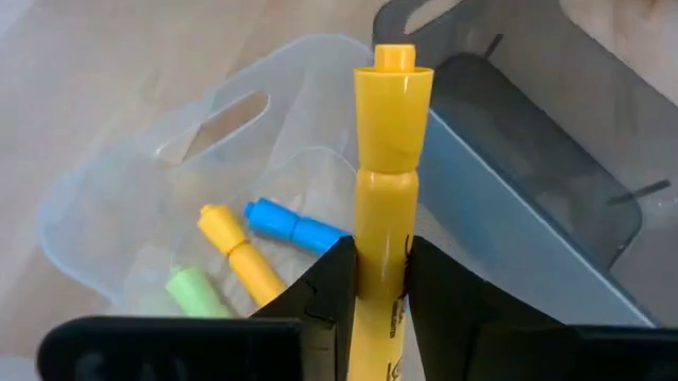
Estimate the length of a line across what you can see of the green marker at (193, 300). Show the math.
Actual size ≈ 1.8 cm
Opposite edges: (181, 309), (213, 288)
Size in the image = √((213 - 181)² + (309 - 288)²) = 38 px
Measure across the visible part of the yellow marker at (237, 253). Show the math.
Actual size ≈ 1.3 cm
Opposite edges: (229, 260), (250, 244)
Size in the image = √((250 - 229)² + (260 - 244)²) = 26 px
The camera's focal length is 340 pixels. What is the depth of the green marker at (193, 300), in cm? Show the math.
Distance from the camera = focal length · actual size / size in the image = 340 · 1.8 / 38 = 16.1 cm
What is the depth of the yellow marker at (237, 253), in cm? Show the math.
Distance from the camera = focal length · actual size / size in the image = 340 · 1.3 / 26 = 17.0 cm
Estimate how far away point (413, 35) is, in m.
0.199
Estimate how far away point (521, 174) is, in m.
0.232
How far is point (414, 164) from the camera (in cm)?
8.6
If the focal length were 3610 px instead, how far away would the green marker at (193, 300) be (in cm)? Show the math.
Distance from the camera = focal length · actual size / size in the image = 3610 · 1.8 / 38 = 171.0 cm
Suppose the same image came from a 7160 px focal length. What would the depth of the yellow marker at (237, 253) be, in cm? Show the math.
Distance from the camera = focal length · actual size / size in the image = 7160 · 1.3 / 26 = 358.0 cm
